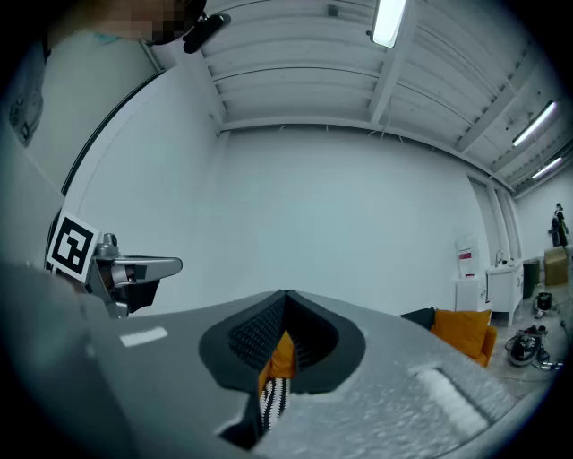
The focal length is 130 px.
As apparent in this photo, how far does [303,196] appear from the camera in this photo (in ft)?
3.87

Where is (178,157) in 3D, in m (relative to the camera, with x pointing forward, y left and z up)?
(0.903, 0.933, 0.606)

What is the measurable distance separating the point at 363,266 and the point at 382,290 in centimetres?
27.0

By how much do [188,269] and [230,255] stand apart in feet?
1.54

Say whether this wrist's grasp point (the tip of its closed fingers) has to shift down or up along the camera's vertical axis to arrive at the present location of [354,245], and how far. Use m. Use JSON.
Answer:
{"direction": "down", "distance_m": 0.088}

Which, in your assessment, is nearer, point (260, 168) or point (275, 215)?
point (275, 215)

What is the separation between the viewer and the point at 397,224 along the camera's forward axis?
3.393 ft

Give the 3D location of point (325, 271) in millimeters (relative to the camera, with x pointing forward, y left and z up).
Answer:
(995, -294, -334)

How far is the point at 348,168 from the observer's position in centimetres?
122.5

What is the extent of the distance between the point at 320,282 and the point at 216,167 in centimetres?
151.2

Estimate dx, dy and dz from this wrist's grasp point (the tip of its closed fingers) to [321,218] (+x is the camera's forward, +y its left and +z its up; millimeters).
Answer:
(1005, -297, 132)

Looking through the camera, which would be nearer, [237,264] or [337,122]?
[237,264]

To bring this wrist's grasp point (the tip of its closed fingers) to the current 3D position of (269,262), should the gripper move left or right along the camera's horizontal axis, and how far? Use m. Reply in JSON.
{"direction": "left", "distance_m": 0.130}

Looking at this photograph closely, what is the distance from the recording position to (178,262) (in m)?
0.18

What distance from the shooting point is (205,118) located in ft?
3.66

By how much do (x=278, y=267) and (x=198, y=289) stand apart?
2.513 feet

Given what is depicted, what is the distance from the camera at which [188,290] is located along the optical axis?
1.02 meters

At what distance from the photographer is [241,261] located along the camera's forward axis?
1.07 m

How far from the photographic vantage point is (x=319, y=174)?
1231mm

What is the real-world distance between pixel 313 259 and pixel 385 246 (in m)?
0.63

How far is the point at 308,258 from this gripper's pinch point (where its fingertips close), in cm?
96.1

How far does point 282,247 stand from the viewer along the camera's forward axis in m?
1.07

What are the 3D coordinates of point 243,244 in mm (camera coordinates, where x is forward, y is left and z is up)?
(1107, 372, -139)

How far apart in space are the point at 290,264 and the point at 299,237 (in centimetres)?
22.5

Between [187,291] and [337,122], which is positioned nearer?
[187,291]
